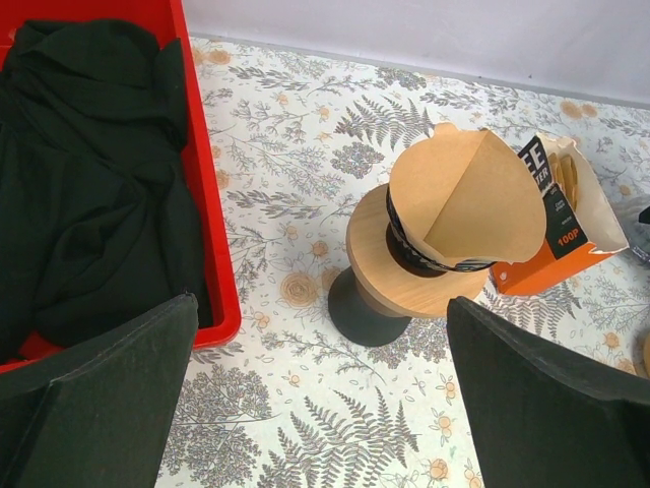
Depth check: is the dripper at (401,236) in front of the orange filter box at (562,253) from the camera's point of view?
Answer: yep
Range to the red bin at (202,173)? Tell me briefly.
Answer: Looks like 40.9cm.
Along the viewing direction, how far away is the surface at (515,248)? Answer in a sentence.
Answer: The depth is 28.1cm.
How far does the surface at (641,83) lie from the point of view of this shot? Answer in a sentence.
Answer: It's 76.4cm away.
How far off is the surface at (616,33) from whoever took this picture? Answer in a sentence.
Answer: The surface at (616,33) sits about 66.5cm away.
